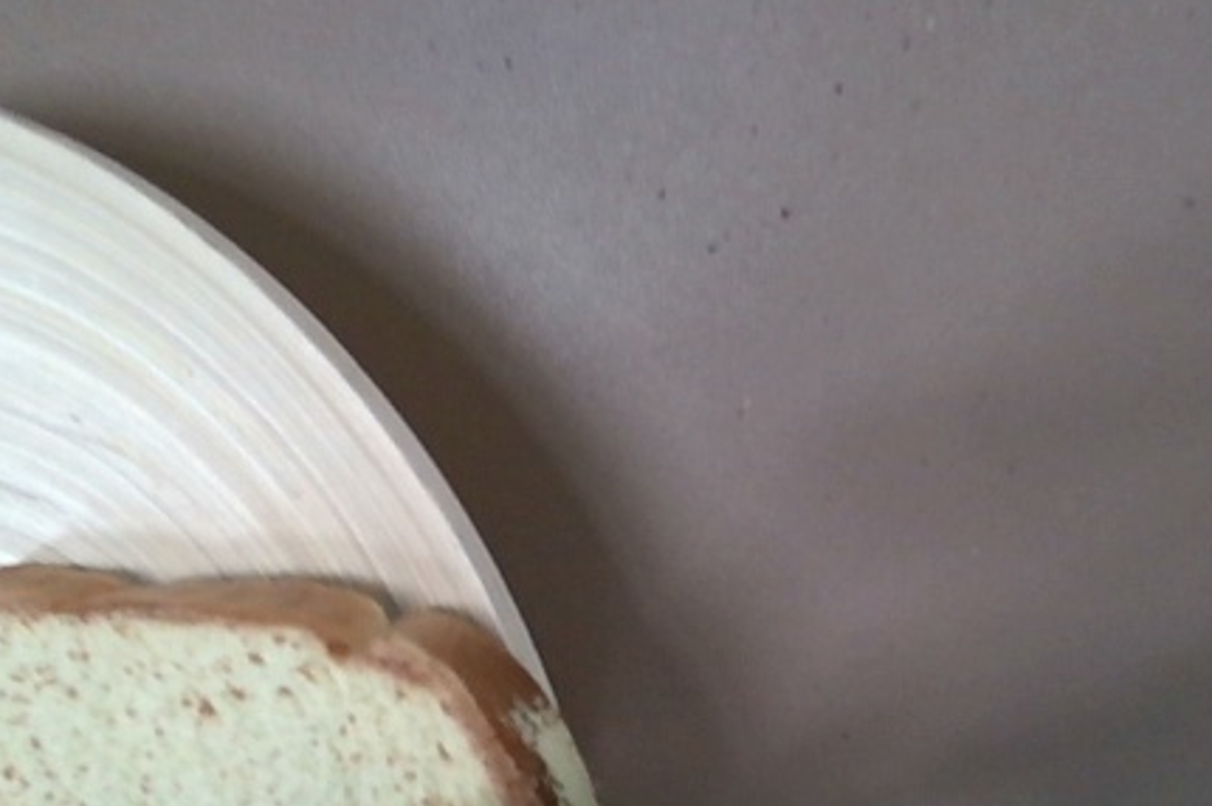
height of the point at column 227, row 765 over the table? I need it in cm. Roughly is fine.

5 centimeters.

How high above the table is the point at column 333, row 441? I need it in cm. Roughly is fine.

4 centimeters.

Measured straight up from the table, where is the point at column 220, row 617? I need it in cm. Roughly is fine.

4 centimeters.

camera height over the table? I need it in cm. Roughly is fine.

20 centimeters.

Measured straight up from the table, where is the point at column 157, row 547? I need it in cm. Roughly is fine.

2 centimeters.

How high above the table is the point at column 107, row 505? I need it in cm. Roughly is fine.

2 centimeters.

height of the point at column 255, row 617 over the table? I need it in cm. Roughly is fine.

5 centimeters.

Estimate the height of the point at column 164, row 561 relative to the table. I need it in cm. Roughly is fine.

2 centimeters.

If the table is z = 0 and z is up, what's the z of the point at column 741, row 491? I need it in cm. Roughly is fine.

0 centimeters.

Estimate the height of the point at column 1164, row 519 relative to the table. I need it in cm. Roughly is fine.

0 centimeters.

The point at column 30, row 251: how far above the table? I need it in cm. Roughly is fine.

3 centimeters.

